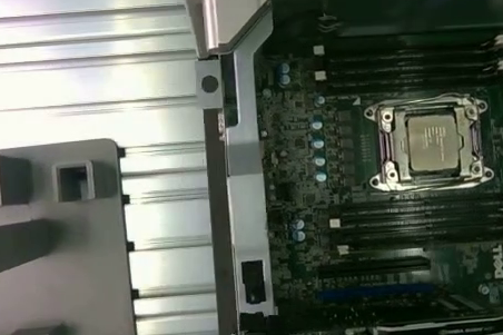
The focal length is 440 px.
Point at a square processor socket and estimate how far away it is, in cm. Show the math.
Location: (428, 136)
Edge pixels: (379, 147), (480, 139)
Size in pixels = sqrt((480 - 379)^2 + (147 - 139)^2) = 101 px
True size ≈ 8.3 cm
Distance = focal length * true size / size in pixels = 440 * 8.3 / 101 = 36.2 cm
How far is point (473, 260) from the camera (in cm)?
35.5
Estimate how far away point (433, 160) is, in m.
0.350
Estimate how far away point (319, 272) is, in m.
0.350
